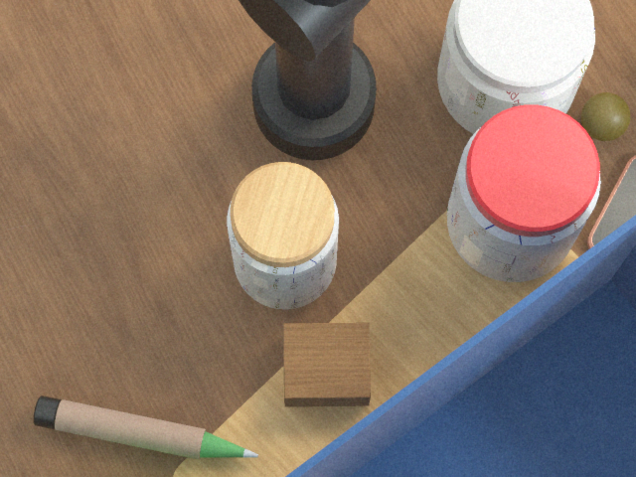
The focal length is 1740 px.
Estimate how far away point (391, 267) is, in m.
1.061
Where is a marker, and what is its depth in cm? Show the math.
Location: (133, 430)
Opposite edges: (35, 409), (258, 456)
Size in the image = sqrt((258 - 35)^2 + (456 - 409)^2) = 228 px
True size ≈ 13.4 cm
Depth = focal length * true size / size in the image = 1740 * 13.4 / 228 = 102.3 cm
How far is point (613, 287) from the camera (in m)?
1.057
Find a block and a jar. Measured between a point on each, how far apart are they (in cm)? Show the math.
Block: at (326, 365), depth ≈ 101.4 cm
Jar: at (523, 193), depth ≈ 95.6 cm
Gap in the image plane ≈ 14.6 cm
Depth gap = 101.4 - 95.6 = 5.8 cm
Straight-line distance = sqrt(gap in the image plane^2 + depth gap^2) = sqrt(14.6^2 + 5.8^2) = 15.7 cm
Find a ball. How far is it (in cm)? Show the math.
Location: (605, 116)
Opposite edges: (606, 92), (606, 140)
Size in the image = 140 - 92 = 48 px
True size ≈ 2.9 cm
Depth = focal length * true size / size in the image = 1740 * 2.9 / 48 = 105.1 cm
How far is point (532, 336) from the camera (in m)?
1.035
